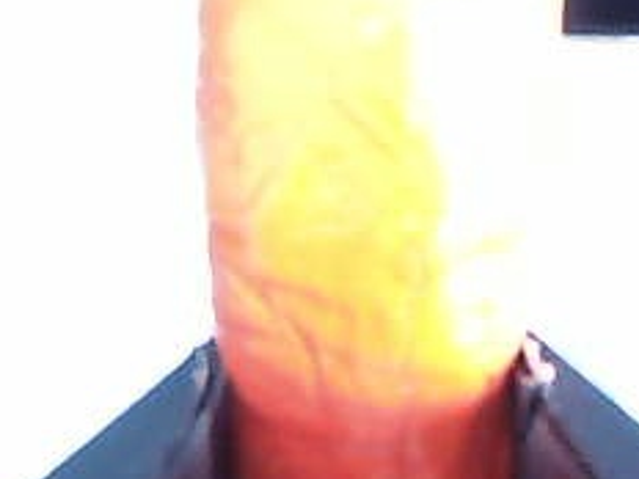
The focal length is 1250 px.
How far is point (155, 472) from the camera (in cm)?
10.1
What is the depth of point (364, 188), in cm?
10.7
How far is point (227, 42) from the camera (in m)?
0.110
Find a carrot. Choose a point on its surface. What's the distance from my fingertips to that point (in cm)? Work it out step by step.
Where the fingertips would meet: pixel (369, 375), depth ≈ 13.3 cm
Carrot: pixel (378, 37), depth ≈ 10.5 cm
Ahead = object depth - fingertip depth = 10.5 - 13.3 = -2.8 cm
Right of the fingertips ≈ 0.1 cm
Down from the fingertips ≈ -3.4 cm
Distance = √(ahead² + right² + down²) = √((-2.8)² + 0.1² + (-3.4)²) = 4.4 cm
